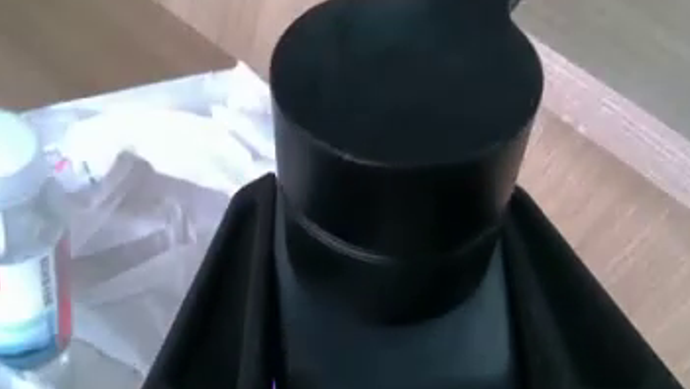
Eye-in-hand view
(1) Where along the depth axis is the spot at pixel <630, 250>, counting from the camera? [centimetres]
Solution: Around 44.5 cm
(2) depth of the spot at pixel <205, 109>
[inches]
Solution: Around 14.9 in
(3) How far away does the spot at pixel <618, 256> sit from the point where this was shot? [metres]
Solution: Around 0.453 m
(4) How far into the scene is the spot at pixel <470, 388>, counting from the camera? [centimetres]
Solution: Around 9.1 cm
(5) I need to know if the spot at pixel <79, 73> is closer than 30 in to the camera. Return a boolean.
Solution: True
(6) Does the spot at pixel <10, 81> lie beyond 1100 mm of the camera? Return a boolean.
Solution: False
